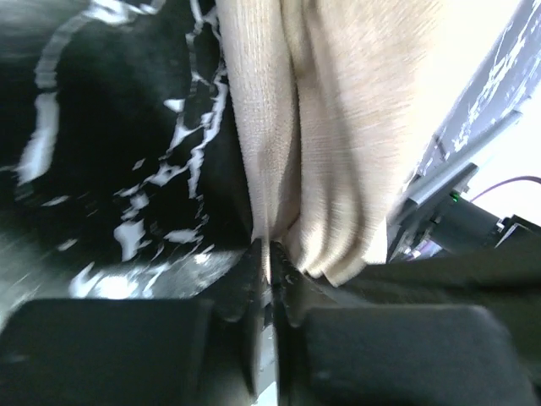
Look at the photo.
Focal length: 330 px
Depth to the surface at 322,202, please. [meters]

around 0.127 meters

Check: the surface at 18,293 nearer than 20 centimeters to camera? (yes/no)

yes

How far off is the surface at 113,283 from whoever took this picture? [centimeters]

around 10.4 centimeters

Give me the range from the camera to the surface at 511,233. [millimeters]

around 334 millimeters

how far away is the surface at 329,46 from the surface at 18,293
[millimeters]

around 103 millimeters

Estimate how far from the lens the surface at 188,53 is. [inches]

around 3.1 inches

